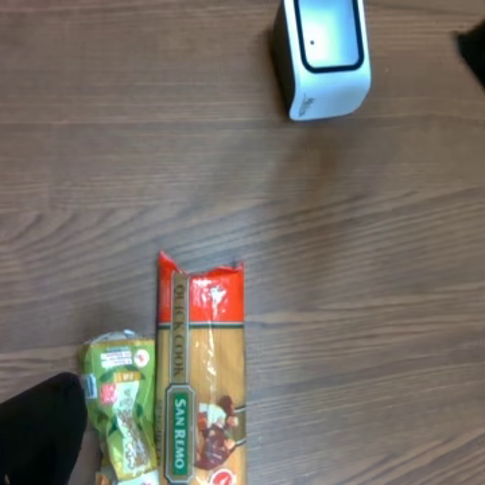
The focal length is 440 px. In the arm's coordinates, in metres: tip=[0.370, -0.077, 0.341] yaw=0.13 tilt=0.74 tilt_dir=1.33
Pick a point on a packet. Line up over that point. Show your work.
Packet: pixel (200, 329)
Where the gripper would land: (194, 357)
Error right in the picture ≈ 0.003 m
Error up in the picture ≈ 0.024 m
Picture right, in the arm's axes = (cos(yaw), sin(yaw)) = (cos(0.13), sin(0.13)) = (0.992, 0.130)
Picture up, in the arm's axes = (-sin(yaw), cos(yaw)) = (-0.130, 0.992)
Move = error right × picture right + error up × picture up = 0.003 × (0.992, 0.130) + 0.024 × (-0.130, 0.992) = (0.000, 0.024) m
Goal = tip + move = (0.370, -0.077) + (0.000, 0.024) = (0.370, -0.053) m
Distance to move = √(0.000² + 0.024²) = 0.024 m
Lined up before moving (within 0.02 m)? 0.024 ≥ 0.02, so no
